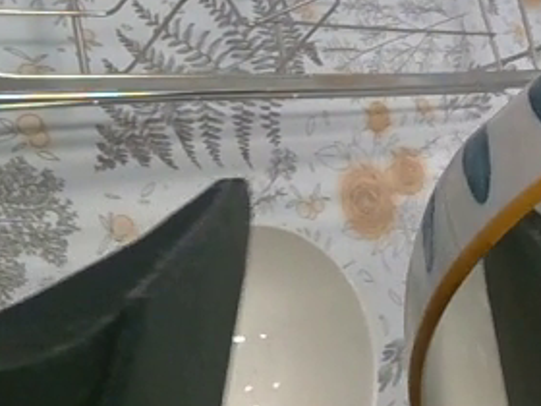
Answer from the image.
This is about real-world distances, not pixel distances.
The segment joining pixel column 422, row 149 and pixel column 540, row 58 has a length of 17.8 cm.
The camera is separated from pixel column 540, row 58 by 58.6 cm.
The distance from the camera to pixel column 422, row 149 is 48.4 cm.
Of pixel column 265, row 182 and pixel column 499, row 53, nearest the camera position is pixel column 265, row 182.
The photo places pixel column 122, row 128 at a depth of 36.5 cm.
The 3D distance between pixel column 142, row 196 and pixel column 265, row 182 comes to 7.1 cm.
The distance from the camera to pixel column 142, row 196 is 36.5 cm.
